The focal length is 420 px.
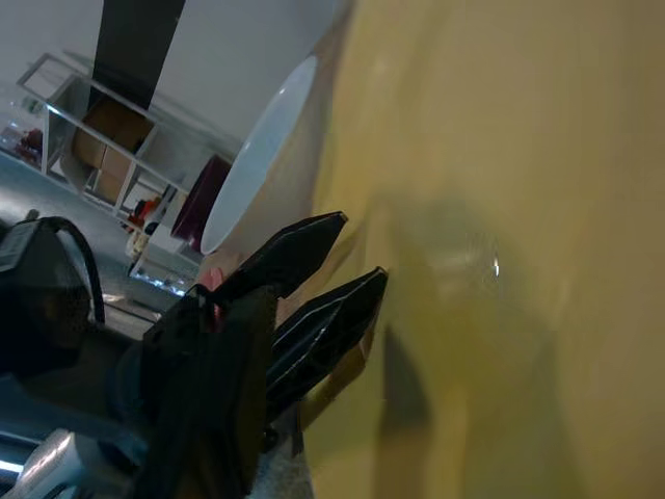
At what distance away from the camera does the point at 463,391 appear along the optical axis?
0.310 feet

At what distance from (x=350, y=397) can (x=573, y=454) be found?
70mm

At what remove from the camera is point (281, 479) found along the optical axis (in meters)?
0.147

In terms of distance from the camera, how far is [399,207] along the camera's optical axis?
0.493 ft

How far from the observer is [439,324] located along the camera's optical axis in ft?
0.359

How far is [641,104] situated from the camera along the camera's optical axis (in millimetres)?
88

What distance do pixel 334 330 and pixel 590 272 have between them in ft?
0.228

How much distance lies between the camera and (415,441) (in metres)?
0.101

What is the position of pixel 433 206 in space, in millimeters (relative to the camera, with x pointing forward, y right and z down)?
(131, 31, -12)

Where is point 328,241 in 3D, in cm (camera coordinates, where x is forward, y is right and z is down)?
(17.6, -0.2, -0.1)

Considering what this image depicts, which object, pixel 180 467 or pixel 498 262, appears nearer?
pixel 180 467

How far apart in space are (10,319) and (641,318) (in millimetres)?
143

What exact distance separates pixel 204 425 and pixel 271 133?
294 millimetres

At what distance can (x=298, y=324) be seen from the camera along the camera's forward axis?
0.417 ft

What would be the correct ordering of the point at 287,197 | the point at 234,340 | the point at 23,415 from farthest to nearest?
the point at 287,197 > the point at 23,415 > the point at 234,340

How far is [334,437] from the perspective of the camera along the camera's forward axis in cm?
12.9

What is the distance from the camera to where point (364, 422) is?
119mm

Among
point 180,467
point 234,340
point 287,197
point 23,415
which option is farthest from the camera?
point 287,197

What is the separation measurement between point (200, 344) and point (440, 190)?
88mm

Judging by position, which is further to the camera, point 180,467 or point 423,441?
point 423,441

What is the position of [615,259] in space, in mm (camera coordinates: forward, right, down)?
(80, 54, 3)

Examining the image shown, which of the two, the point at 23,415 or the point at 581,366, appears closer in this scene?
the point at 581,366

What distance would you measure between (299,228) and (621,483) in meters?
0.130
